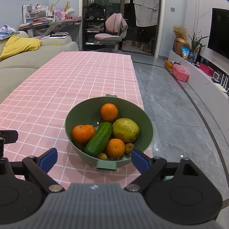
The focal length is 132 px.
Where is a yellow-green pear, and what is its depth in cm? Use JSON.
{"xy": [125, 129], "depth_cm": 30.2}
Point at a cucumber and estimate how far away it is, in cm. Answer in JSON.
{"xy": [99, 139], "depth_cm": 27.0}
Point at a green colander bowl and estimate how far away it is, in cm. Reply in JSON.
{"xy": [146, 127], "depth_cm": 29.9}
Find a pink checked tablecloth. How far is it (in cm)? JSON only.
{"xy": [61, 92], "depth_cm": 52.2}
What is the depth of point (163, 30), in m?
2.080
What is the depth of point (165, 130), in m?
0.936
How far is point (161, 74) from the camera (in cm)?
179.8
